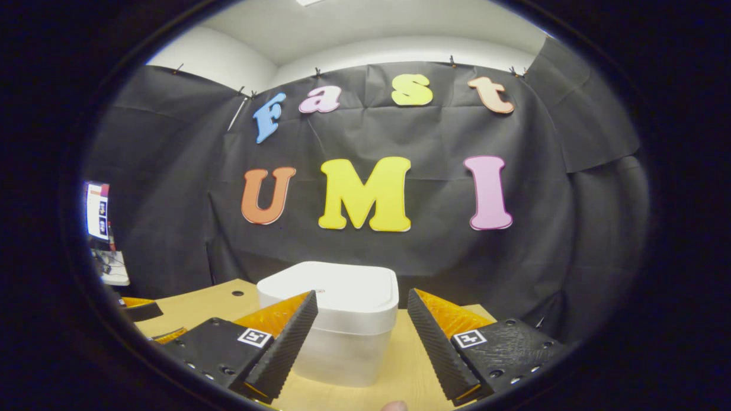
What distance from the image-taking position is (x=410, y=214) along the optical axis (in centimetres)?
65.0

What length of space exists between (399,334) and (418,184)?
1.926 feet

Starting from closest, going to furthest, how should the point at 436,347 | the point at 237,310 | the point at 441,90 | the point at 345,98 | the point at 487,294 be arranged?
1. the point at 436,347
2. the point at 237,310
3. the point at 487,294
4. the point at 441,90
5. the point at 345,98

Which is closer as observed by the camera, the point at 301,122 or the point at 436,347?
the point at 436,347

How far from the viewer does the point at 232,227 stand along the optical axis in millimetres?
807

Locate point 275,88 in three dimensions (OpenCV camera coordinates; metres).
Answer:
(-0.615, -0.918, 0.948)

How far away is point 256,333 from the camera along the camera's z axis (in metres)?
0.06

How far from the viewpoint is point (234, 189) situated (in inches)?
33.12

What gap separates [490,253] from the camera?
54.9cm

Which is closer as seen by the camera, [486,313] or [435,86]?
[486,313]

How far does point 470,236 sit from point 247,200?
39.07 inches

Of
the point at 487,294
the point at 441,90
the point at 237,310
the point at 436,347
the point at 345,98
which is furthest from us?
the point at 345,98

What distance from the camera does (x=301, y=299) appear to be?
130mm

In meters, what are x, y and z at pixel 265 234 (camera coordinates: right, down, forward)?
(-0.456, 0.148, 0.763)

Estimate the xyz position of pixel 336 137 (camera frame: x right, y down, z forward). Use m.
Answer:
(-0.127, -0.336, 0.764)

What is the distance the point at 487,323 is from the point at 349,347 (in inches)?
8.17

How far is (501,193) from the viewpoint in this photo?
1.779ft

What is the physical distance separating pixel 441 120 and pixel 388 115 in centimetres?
23.0

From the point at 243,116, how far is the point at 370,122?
91.5 cm

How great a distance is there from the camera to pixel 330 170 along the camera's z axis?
741 mm

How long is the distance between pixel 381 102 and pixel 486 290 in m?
1.01

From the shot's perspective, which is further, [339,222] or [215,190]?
[215,190]

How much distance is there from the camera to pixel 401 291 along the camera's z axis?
2.054 ft
